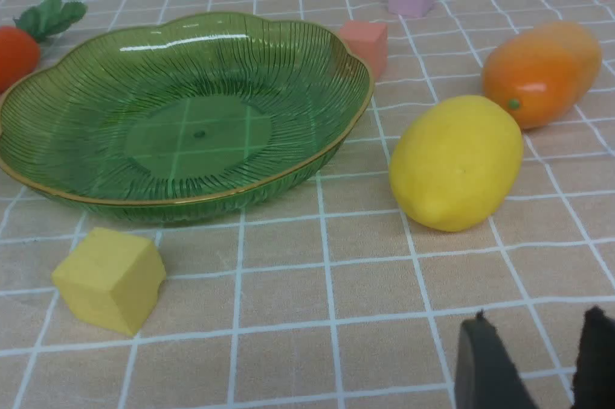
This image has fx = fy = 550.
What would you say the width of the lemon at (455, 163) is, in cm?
6.1
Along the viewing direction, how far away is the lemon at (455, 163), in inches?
10.6
